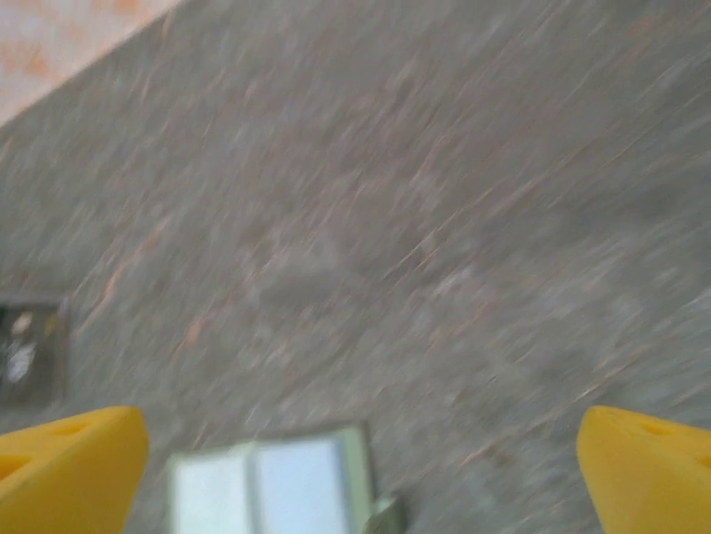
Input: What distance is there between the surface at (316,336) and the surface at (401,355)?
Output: 62 mm.
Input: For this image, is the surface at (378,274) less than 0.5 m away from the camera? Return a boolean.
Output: True
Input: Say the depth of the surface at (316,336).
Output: 294 mm.
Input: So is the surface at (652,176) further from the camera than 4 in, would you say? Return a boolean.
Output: True
